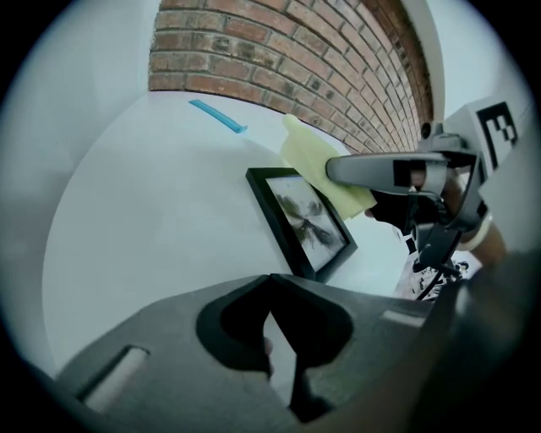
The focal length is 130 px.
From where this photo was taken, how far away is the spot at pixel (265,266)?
11.2 cm

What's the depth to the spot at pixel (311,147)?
13.0 cm

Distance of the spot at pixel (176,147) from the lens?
13.7 cm

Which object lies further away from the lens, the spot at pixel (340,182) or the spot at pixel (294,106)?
the spot at pixel (294,106)

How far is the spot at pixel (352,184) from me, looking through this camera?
10.1 cm

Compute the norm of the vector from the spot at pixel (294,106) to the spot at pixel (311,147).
40.3 cm

